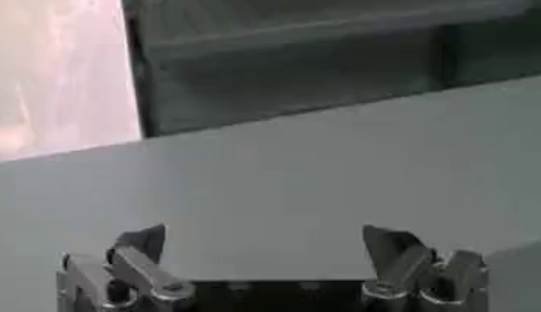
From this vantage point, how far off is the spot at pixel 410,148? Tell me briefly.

I'd say 44 cm.

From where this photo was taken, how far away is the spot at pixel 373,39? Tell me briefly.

The camera is 147 cm from the spot at pixel 373,39.

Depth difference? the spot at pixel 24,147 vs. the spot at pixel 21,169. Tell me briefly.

About 116 cm further away.

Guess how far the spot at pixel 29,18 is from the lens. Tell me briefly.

The camera is 140 cm from the spot at pixel 29,18.

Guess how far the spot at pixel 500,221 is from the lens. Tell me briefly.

About 35 cm from the camera.

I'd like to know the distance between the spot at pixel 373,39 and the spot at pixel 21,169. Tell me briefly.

Best guess: 123 cm.

